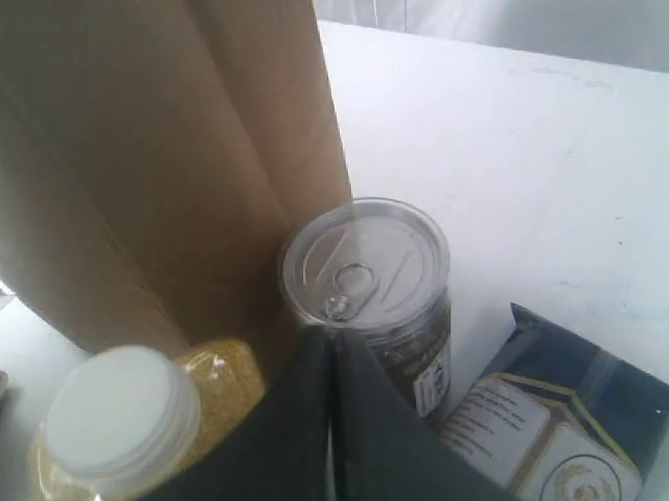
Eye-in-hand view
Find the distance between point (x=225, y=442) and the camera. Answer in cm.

roughly 7.1 centimetres

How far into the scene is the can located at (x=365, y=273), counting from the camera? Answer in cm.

roughly 22.1 centimetres

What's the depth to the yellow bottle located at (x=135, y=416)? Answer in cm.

roughly 14.7 centimetres

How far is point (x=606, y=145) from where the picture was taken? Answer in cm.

roughly 42.0 centimetres

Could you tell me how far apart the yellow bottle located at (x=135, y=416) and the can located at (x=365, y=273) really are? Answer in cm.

roughly 10.7 centimetres

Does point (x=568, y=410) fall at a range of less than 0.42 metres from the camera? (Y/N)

Y

